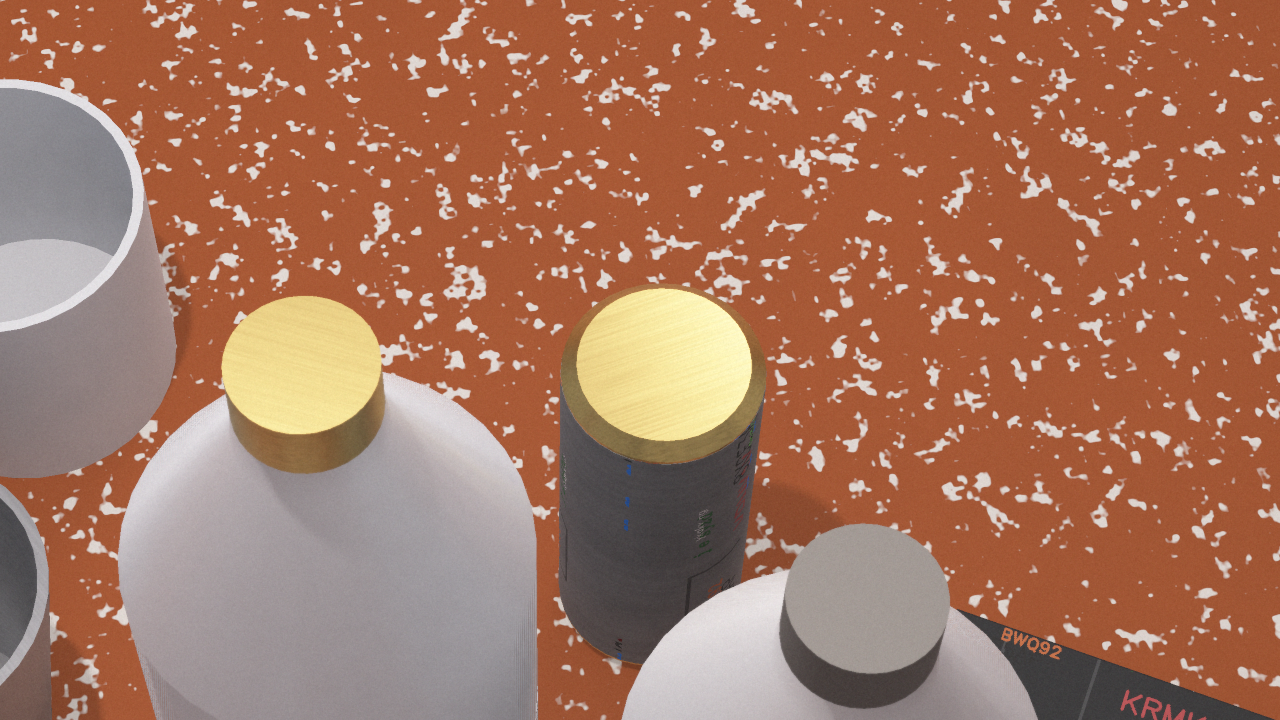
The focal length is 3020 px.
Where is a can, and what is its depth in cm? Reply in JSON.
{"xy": [654, 462], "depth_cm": 76.6}
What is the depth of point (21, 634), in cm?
85.1
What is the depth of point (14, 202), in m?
0.922
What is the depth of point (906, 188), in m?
0.964
